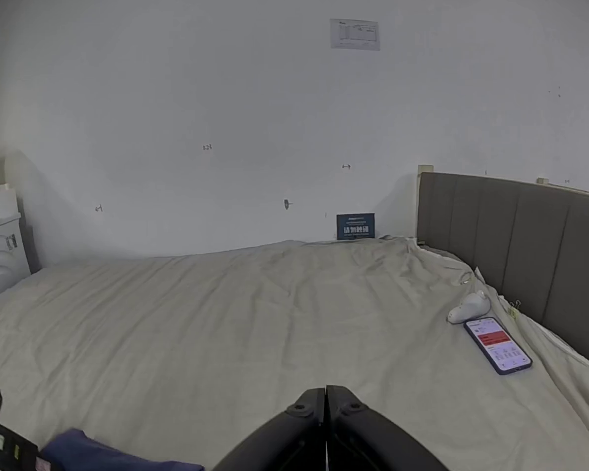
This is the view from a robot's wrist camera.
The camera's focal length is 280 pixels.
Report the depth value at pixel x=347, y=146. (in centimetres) 118.7 cm.
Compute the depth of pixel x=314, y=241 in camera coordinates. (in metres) 1.282 m.
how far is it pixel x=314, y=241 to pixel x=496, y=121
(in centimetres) 114.3 cm.
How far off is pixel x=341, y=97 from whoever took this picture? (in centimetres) 113.9 cm.
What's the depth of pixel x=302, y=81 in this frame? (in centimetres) 112.3 cm.
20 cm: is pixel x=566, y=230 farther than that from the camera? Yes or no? Yes.
